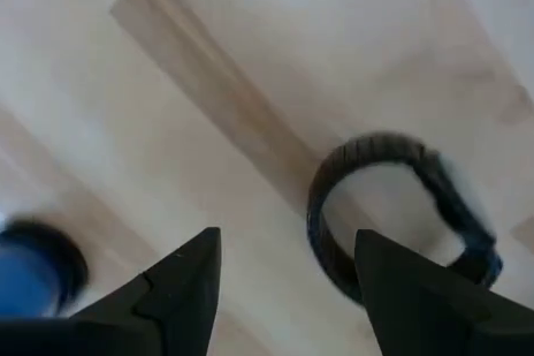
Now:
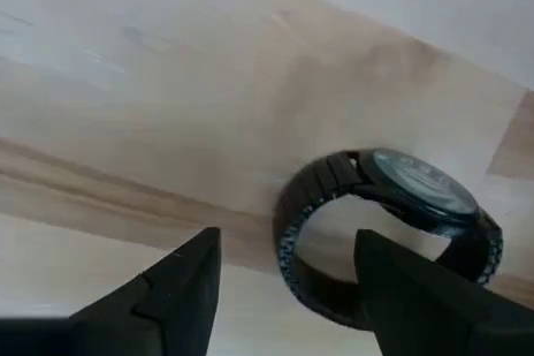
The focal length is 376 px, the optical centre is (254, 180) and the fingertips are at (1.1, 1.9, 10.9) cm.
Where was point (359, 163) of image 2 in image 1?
[423, 152]
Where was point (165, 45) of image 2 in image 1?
out of view
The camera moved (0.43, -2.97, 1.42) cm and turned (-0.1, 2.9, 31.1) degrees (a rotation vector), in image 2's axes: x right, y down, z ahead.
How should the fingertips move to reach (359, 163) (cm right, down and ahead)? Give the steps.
Match in image 1: (423, 152)
Lens distortion: small
Corrected for the turn = (423, 152) rotated by (0.1, -2.9, -31.1) degrees = (364, 75)
Disparity in y = 75 − 163 = -88 px
Pixels from centre = 75 − 180 = -105 px
Depth = (focal length × move down − pixels from centre × move ahead) ÷ disparity = (376 × (-2.97) − (-105) × 1.42) ÷ (-88) = (-1116.72 − (-149.1)) ÷ (-88) = -967.62 ÷ (-88) = 11.0 cm
Right of the camera = (x − centre x) × depth ÷ focal length = (359 − 254) × 11.0 ÷ 376 = 3.1 cm
Down from the camera = (y − centre y) × depth ÷ focal length = (163 − 180) × 11.0 ÷ 376 = -0.5 cm
From the fingertips = (right, down, depth) − fingertips = (3.1, -0.5, 11.0) − (1.1, 1.9, 10.9) = (2.0, -2.4, 0.1) cm
Between the fingers? no
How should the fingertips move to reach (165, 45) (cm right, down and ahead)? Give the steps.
Match in image 1: out of view, so can't triangulate
Depth by eye ≈ 10.3 cm
Right of the camera = (x − centre x) × depth ÷ focal length = (165 − 254) × 10.3 ÷ 376 = -2.4 cm
Down from the camera = (y − centre y) × depth ÷ focal length = (45 − 180) × 10.3 ÷ 376 = -3.7 cm
From the fingertips = (right, down, depth) − fingertips = (-2.4, -3.7, 10.3) − (1.1, 1.9, 10.9) = (-3.5, -5.6, -0.6) cm
Between the fingers? no
